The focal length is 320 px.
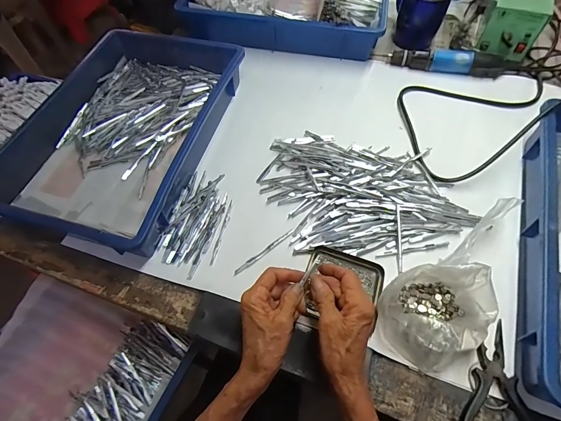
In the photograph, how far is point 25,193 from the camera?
524 mm

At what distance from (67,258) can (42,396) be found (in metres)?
0.260

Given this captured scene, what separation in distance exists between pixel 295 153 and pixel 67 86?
0.435m

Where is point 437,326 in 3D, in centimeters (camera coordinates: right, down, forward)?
(18.2, 13.5, 39.3)

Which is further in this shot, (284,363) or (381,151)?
(381,151)

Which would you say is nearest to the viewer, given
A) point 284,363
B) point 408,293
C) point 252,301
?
point 252,301

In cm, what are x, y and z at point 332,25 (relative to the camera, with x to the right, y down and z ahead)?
(10.1, -36.3, 63.4)

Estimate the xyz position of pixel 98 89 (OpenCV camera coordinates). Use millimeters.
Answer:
(-359, -238, 611)

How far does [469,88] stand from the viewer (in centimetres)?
64.7

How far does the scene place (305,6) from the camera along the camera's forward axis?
821mm

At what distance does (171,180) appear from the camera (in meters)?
0.443

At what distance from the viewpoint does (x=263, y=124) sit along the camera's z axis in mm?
592

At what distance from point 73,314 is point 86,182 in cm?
25.2

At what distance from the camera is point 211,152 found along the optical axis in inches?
21.88

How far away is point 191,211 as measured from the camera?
47.9 centimetres

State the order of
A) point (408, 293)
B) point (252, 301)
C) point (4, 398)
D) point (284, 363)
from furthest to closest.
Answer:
1. point (4, 398)
2. point (408, 293)
3. point (284, 363)
4. point (252, 301)

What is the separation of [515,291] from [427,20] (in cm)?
55.2

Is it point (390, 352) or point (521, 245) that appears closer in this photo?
point (390, 352)

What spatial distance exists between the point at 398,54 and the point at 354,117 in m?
0.187

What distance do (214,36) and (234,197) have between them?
0.398m

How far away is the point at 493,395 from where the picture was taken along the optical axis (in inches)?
14.82

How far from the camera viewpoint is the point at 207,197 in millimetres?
495

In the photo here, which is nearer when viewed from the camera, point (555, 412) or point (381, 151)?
point (555, 412)
